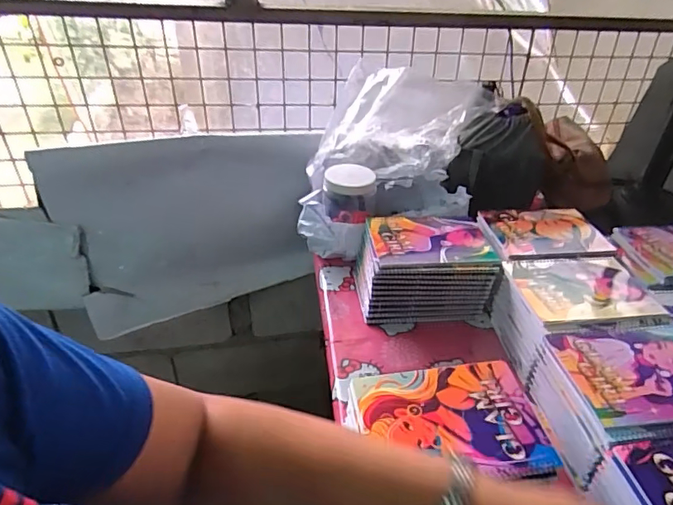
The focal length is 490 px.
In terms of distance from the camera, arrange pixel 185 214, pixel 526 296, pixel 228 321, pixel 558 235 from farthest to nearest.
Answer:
pixel 228 321 → pixel 185 214 → pixel 558 235 → pixel 526 296

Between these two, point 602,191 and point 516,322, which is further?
point 602,191

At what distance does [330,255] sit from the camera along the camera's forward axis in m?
0.927

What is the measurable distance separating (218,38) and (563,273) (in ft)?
2.500

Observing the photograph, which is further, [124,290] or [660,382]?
[124,290]

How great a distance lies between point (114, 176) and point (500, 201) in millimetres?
831

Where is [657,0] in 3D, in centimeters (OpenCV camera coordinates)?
(150.5, -118.0, 222.9)

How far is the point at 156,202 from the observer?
109.4cm

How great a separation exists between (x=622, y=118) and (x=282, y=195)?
34.20 inches

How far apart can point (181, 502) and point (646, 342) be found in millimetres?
585

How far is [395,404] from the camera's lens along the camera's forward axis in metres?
0.542

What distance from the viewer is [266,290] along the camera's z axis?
1.260 metres

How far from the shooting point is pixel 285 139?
1085 millimetres

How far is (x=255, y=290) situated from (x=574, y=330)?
0.773 meters

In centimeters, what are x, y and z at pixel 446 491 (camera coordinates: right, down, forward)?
(7.8, 16.9, 33.3)

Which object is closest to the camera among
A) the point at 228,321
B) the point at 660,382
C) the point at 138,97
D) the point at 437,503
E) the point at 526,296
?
the point at 437,503

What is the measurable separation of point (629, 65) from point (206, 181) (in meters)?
1.030

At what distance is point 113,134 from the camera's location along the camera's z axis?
1.024 meters

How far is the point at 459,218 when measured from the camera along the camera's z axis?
0.887 metres

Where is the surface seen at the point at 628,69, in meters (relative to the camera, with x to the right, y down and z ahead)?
(0.704, -0.439, 1.144)

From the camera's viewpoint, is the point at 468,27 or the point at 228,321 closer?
the point at 468,27

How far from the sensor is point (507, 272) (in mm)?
743

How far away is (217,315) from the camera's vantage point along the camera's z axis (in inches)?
50.73
